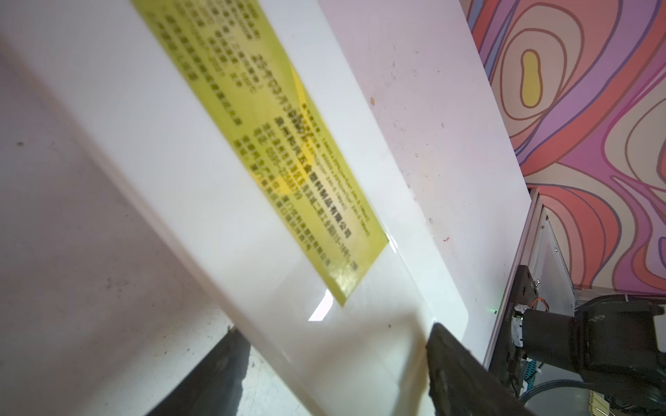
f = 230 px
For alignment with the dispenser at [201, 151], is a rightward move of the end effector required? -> No.
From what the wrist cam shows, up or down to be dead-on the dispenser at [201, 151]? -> Up.
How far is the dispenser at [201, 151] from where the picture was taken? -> 56 mm.
